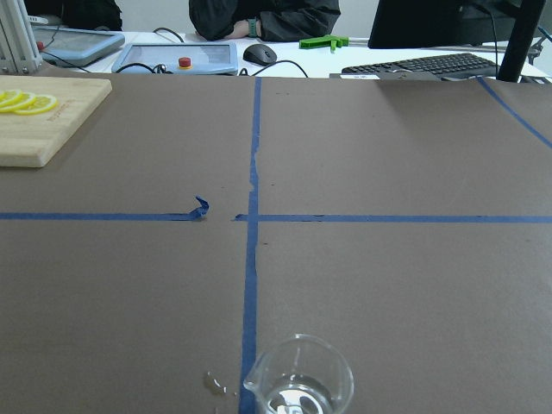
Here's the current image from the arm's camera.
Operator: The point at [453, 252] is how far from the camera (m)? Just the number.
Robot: 0.364
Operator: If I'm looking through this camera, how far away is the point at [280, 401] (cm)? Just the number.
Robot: 24.8
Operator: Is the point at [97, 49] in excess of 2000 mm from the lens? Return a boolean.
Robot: False
